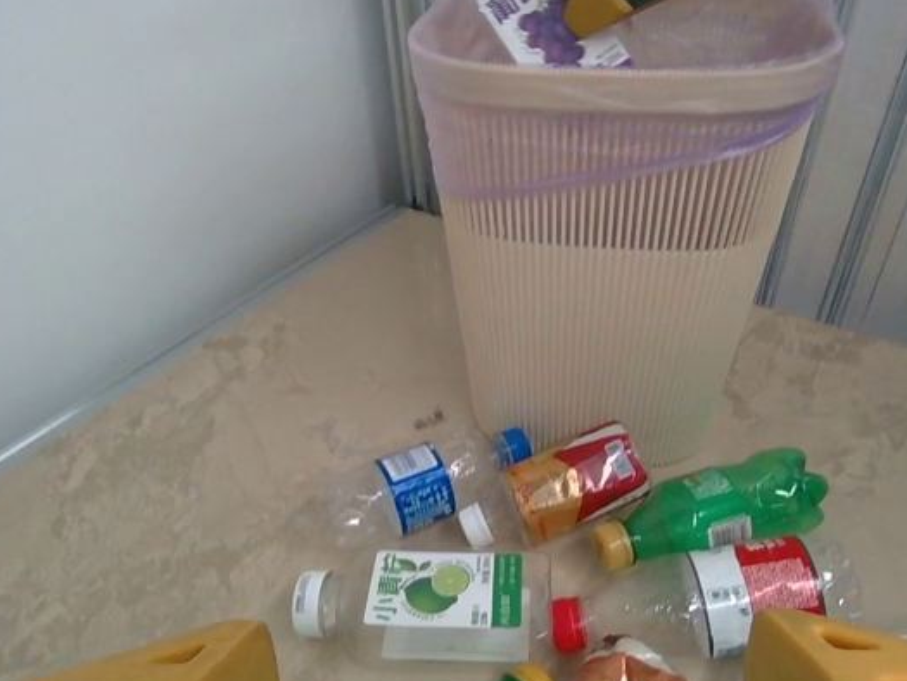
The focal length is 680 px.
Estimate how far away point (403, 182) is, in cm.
94.4
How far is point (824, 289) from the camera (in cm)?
72.7
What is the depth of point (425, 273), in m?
0.770
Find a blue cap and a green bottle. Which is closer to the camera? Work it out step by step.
Blue cap: at (512, 443), depth ≈ 50.3 cm
Green bottle: at (761, 496), depth ≈ 43.6 cm
Compare the depths: 43.6 < 50.3
Closer: green bottle
